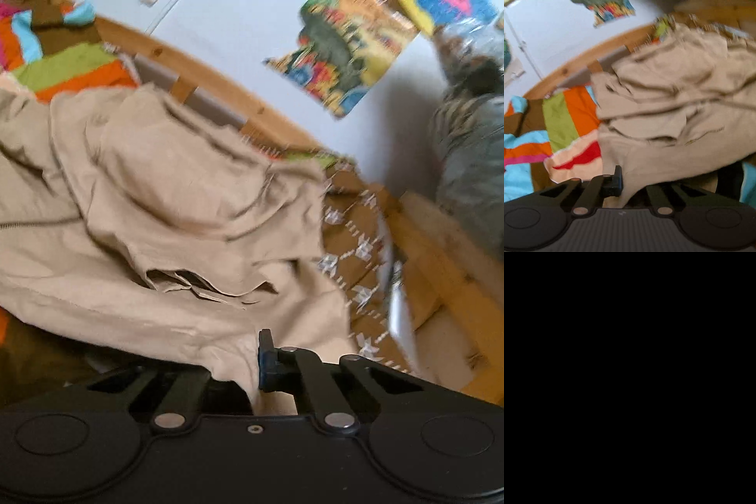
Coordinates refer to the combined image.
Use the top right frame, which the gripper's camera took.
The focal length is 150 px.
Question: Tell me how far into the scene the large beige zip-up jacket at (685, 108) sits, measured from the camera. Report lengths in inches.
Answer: 10.7 in

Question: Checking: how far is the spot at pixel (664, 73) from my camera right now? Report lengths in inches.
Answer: 12.5 in

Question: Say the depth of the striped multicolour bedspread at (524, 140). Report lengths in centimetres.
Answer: 28.8 cm

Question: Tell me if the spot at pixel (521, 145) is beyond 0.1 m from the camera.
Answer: Yes

